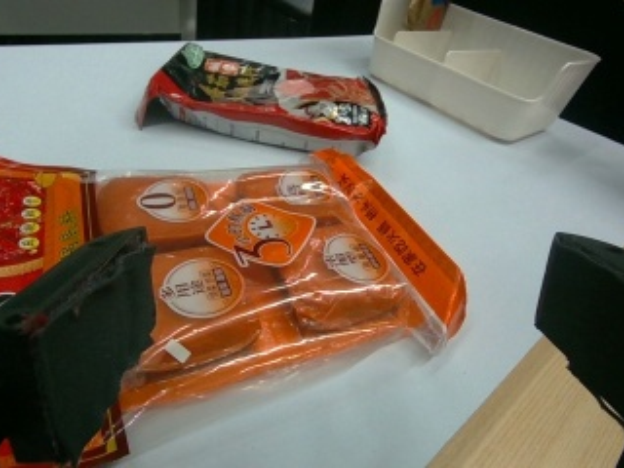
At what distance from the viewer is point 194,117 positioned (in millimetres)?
335

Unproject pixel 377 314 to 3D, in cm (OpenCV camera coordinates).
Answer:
(3.2, 3.9, 20.7)

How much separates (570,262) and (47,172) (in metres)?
0.260

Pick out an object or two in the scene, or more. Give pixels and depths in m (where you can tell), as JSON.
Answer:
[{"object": "white plastic bin", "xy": [488, 63], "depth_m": 0.530}, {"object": "clear orange-edged packet", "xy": [283, 264]}, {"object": "red-and-black packet", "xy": [264, 96], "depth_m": 0.376}]

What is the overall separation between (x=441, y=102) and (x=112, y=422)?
0.458 meters

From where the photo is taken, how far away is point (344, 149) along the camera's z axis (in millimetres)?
336

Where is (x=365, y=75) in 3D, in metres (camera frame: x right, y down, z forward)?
(0.070, -0.209, 0.556)

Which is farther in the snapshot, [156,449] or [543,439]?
[543,439]

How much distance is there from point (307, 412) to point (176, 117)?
263 millimetres

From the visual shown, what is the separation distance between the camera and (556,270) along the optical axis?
0.089m

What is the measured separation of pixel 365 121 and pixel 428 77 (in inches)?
7.84

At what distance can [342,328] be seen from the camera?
7.75 inches

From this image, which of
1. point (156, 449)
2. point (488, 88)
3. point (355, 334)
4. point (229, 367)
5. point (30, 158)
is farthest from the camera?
point (488, 88)

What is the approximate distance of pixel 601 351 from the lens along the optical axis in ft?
0.252

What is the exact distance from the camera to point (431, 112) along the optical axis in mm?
492

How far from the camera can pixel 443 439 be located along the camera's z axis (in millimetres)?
176

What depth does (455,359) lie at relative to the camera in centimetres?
21.0

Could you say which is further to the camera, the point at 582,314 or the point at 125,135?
the point at 125,135
